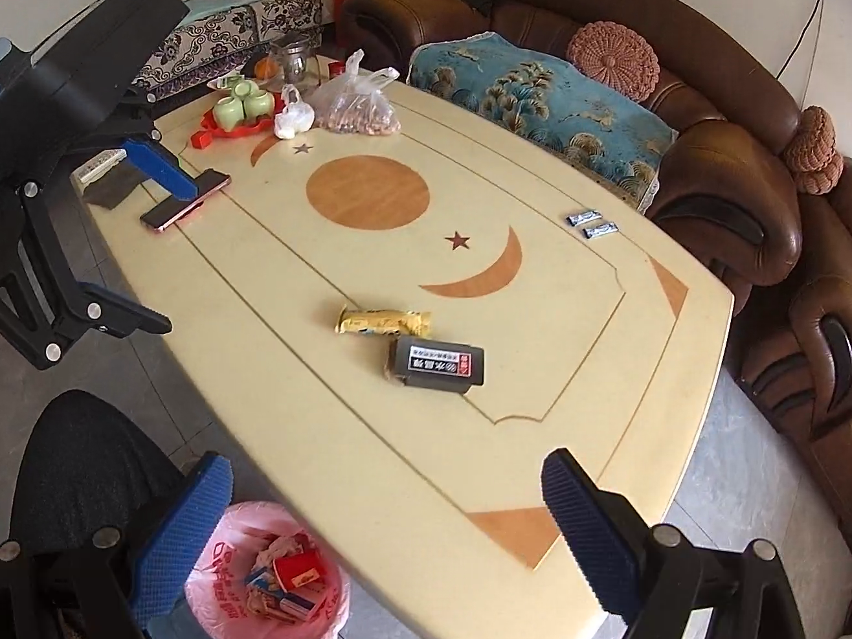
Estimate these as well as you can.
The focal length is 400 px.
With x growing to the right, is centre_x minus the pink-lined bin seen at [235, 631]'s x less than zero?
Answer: No
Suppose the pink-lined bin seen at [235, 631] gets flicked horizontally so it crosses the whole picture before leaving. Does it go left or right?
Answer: Right
